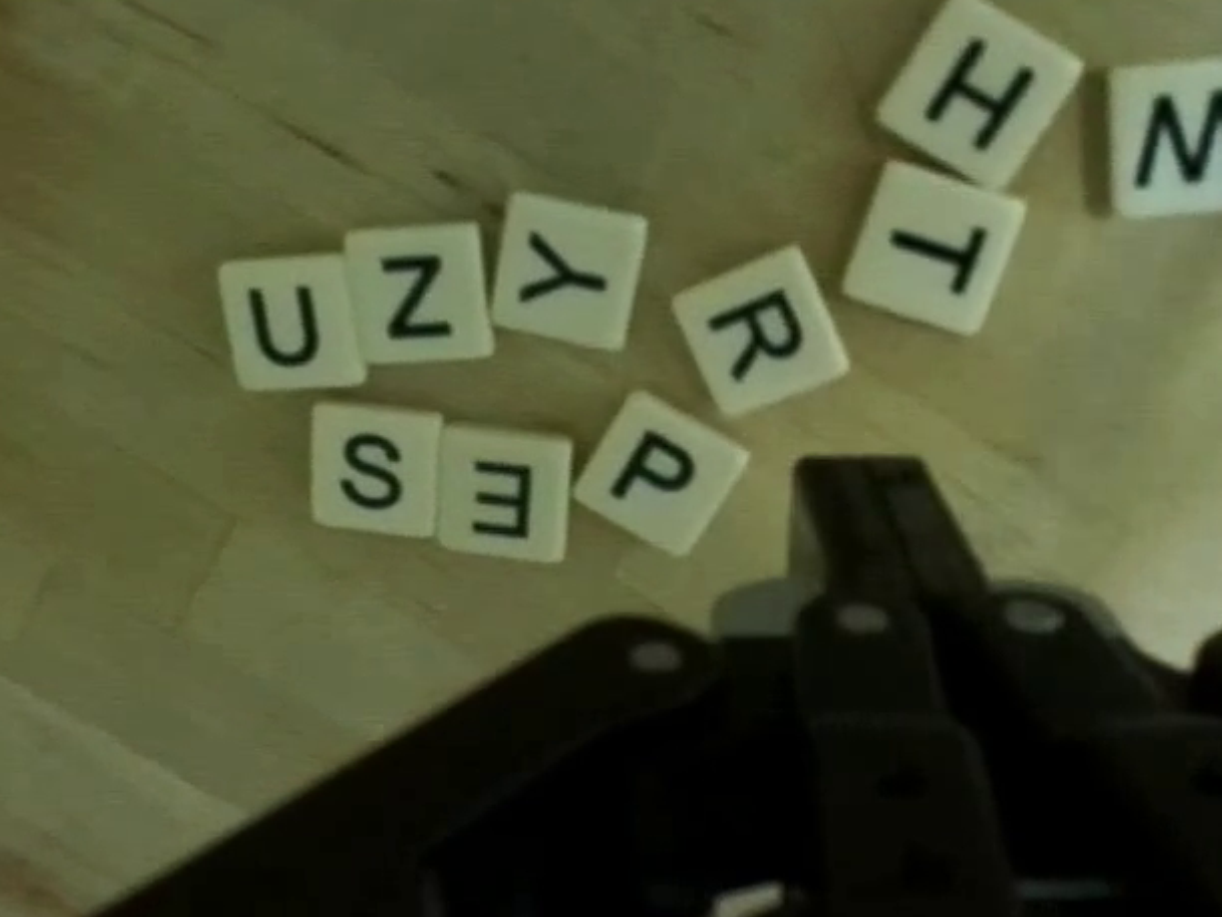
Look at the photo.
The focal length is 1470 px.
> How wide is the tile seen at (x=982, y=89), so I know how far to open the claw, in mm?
19 millimeters
